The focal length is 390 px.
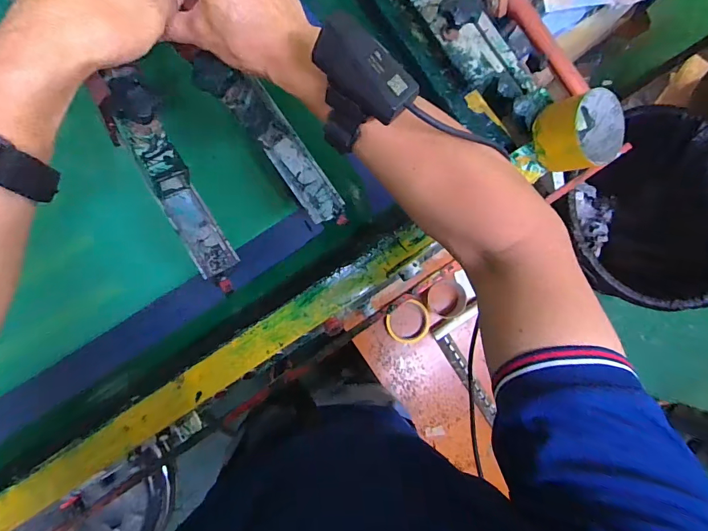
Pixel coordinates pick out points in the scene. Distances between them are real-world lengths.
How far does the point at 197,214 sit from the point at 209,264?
0.162ft

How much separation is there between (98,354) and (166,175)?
29.0cm

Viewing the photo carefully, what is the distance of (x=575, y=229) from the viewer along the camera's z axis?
961 mm

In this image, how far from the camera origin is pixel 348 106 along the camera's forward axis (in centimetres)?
28.2

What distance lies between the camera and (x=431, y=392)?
83.3 cm

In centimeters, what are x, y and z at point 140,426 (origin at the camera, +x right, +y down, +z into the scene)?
(-23.4, 17.7, 43.0)

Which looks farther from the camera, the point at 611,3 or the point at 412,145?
the point at 611,3

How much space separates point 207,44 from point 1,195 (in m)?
0.177

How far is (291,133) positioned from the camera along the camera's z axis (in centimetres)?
40.2

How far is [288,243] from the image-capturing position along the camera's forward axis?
509mm

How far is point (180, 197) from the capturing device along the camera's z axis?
375mm

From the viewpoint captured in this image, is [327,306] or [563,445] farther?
[327,306]

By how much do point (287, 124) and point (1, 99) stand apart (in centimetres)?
23.4

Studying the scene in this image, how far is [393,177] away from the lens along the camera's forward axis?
0.998ft

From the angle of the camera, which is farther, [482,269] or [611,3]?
[611,3]

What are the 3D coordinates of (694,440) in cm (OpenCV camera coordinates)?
(99.0, 50.8, 114.1)

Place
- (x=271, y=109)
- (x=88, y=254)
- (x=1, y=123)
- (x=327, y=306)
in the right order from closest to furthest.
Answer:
(x=1, y=123)
(x=271, y=109)
(x=327, y=306)
(x=88, y=254)

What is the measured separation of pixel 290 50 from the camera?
288mm

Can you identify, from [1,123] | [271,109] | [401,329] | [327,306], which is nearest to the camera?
[1,123]

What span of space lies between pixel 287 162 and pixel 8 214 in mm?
236

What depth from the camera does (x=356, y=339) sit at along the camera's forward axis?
2.795 feet

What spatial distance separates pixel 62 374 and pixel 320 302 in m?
0.332

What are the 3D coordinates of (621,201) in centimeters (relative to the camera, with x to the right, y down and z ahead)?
(85.6, -20.5, 125.5)
